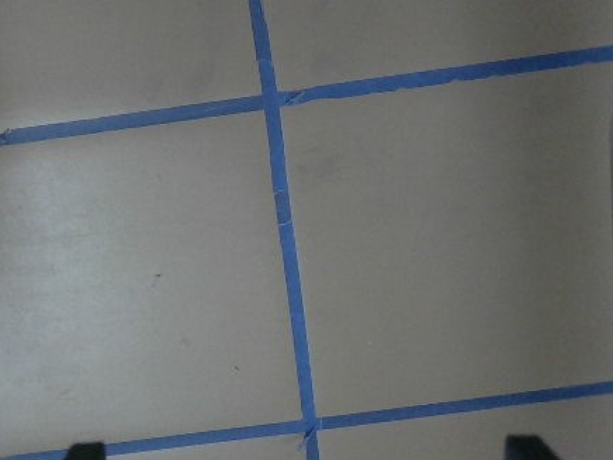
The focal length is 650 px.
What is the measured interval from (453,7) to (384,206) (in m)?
0.137

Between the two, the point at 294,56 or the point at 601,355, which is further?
the point at 601,355

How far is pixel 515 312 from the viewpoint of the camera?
48.4cm

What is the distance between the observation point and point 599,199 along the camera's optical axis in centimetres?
46.8

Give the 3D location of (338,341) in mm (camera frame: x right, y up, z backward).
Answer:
(23, -80, -478)

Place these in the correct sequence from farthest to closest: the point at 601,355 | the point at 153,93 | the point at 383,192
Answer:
the point at 601,355 > the point at 383,192 > the point at 153,93

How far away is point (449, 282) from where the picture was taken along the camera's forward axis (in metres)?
0.474

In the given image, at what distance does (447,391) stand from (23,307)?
0.315 m

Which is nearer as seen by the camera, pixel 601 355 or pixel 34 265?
pixel 34 265

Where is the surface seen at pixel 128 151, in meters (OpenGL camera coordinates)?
(-0.120, 0.053, -0.434)

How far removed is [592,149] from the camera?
18.09 inches

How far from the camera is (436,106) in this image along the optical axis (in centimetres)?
44.4

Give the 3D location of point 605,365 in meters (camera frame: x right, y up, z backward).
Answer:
(0.218, -0.099, -0.499)

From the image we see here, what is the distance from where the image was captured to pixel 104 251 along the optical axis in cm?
44.8

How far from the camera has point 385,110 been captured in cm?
44.2

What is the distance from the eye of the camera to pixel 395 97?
0.440 metres

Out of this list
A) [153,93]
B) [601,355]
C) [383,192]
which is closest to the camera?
[153,93]

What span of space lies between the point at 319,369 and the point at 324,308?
47 millimetres

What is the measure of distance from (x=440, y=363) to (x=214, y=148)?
227 millimetres

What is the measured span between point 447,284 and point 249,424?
0.178 m

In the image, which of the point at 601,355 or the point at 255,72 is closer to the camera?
the point at 255,72

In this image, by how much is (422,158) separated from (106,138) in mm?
215

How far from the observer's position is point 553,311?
1.593 ft
